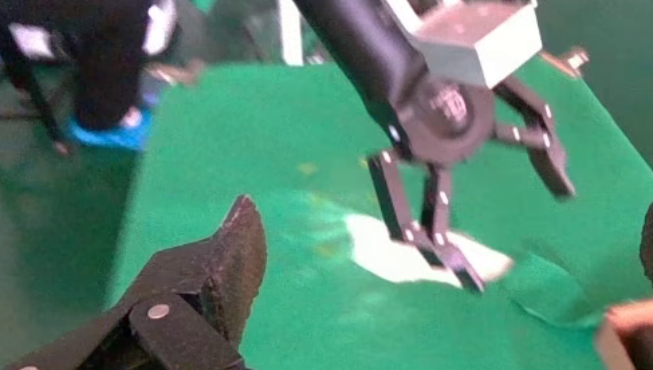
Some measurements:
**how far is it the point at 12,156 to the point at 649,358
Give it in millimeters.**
1890mm

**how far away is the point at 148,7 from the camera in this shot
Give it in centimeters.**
157.9cm

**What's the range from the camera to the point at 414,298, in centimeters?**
54.2cm

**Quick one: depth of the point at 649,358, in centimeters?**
44.0cm

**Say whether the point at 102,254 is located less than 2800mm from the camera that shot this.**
yes

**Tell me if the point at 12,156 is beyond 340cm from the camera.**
no

